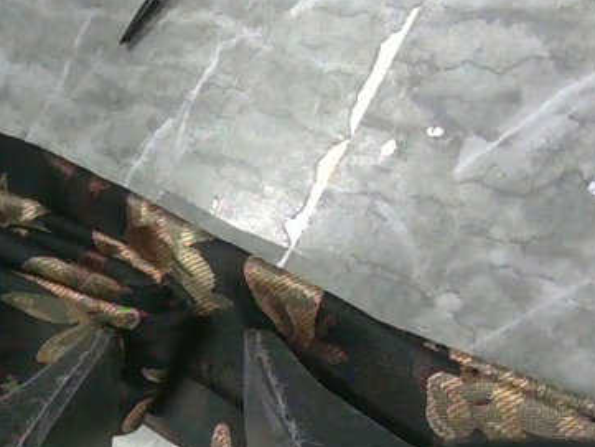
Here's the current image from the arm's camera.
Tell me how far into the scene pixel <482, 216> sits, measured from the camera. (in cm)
It's roughly 13.7 cm from the lens.
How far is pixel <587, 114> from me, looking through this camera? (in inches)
Its depth is about 5.1 in.
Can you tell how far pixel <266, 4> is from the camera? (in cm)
It's about 14.5 cm away.
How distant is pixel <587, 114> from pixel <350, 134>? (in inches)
I get 1.6 in.
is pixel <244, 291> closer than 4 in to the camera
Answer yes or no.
no
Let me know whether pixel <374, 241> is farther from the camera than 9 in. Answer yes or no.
no
